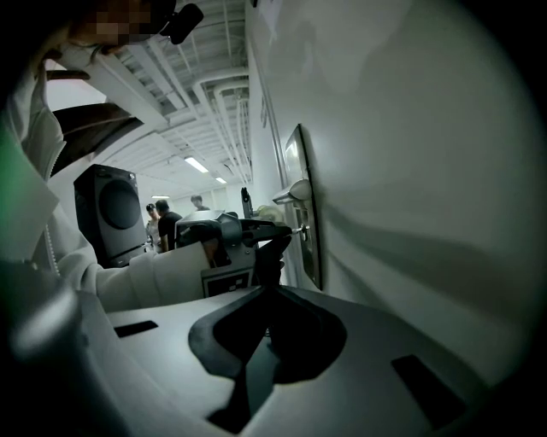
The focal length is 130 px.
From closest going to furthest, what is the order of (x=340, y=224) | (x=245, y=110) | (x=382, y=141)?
(x=382, y=141) < (x=340, y=224) < (x=245, y=110)

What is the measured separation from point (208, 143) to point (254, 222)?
9.353 feet

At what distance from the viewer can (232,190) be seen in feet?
15.393

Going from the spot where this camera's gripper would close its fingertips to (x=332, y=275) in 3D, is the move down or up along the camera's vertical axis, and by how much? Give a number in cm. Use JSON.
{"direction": "down", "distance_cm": 4.0}

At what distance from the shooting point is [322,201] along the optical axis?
0.631ft

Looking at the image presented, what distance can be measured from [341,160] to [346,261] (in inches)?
5.07

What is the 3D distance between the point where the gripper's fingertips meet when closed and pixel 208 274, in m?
0.049

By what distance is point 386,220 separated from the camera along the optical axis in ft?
0.293

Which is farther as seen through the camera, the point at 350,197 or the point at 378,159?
the point at 350,197

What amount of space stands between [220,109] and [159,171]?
274.6 cm

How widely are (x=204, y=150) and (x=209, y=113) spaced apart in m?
1.473

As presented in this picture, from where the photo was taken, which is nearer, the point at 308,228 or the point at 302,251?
the point at 308,228

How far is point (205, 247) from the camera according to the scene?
16.4 centimetres

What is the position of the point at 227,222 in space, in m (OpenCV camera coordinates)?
(-0.059, 0.001, 0.167)

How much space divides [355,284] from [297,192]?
0.139m

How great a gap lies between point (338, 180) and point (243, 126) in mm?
2236

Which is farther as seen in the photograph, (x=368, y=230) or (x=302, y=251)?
(x=302, y=251)

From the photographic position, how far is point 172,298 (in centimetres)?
10.5

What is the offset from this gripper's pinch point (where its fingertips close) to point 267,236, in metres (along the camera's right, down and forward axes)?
(0.000, -0.028, 0.104)

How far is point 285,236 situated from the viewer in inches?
9.22

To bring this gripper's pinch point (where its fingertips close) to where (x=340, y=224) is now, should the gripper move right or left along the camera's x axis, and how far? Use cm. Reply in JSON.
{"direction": "right", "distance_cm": 9.7}

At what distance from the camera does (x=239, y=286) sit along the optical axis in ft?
0.414

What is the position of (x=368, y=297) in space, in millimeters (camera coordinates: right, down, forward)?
(113, 89, 117)

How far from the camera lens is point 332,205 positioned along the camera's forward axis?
16.8 centimetres

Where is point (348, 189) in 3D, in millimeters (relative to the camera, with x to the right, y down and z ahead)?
(86, -37, 131)

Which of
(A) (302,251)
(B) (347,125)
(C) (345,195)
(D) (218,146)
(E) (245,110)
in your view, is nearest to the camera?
(B) (347,125)

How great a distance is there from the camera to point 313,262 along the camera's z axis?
252 mm
